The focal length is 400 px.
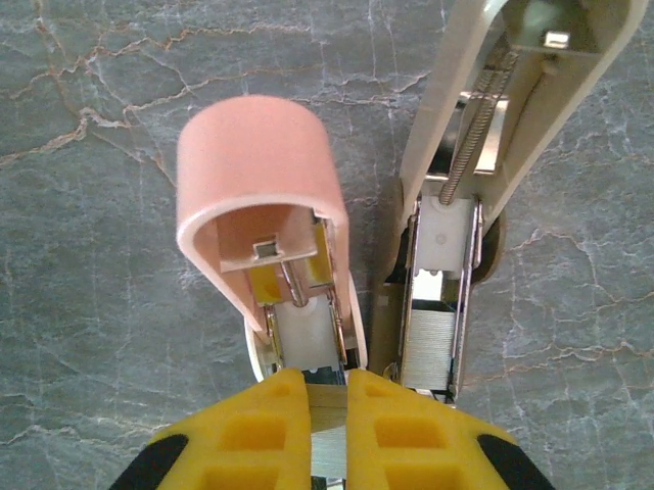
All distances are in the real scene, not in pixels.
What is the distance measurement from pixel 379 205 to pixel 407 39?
5.0 centimetres

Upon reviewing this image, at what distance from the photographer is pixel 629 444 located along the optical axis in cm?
12.2

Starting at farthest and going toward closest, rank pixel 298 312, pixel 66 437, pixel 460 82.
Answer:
pixel 66 437, pixel 298 312, pixel 460 82

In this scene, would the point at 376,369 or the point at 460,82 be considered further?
the point at 376,369

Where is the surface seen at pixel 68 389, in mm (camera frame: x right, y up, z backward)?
(-76, -43, -114)

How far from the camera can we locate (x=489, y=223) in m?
0.095

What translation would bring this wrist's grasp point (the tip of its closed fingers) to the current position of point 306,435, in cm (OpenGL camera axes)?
(-0.4, 0.4, 2.9)

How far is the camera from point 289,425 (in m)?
0.068

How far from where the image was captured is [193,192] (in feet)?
0.153

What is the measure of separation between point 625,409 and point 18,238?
0.617ft

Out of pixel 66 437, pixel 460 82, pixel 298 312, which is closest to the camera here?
pixel 460 82

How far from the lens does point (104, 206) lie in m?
0.114

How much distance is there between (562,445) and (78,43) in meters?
0.187

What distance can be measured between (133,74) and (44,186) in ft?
0.135

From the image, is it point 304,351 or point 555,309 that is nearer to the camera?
point 304,351

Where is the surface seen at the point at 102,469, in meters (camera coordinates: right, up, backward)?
(-0.067, -0.066, -0.115)

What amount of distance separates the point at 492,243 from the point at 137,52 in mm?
111

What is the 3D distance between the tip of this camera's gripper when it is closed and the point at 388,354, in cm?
2.2

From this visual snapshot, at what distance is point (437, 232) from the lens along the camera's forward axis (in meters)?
0.098

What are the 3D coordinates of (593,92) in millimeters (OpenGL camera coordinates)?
(80, 45, -120)

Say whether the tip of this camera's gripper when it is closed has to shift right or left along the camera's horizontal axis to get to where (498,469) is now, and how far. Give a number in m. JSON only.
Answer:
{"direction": "right", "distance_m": 0.023}

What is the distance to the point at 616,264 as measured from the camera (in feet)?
0.398

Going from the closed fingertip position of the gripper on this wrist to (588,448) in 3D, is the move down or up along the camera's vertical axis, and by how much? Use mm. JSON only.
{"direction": "down", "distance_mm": 29}

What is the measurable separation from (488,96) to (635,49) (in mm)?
83

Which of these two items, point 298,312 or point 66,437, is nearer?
point 298,312

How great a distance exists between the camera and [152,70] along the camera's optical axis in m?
0.114

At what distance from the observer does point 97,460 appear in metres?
0.115
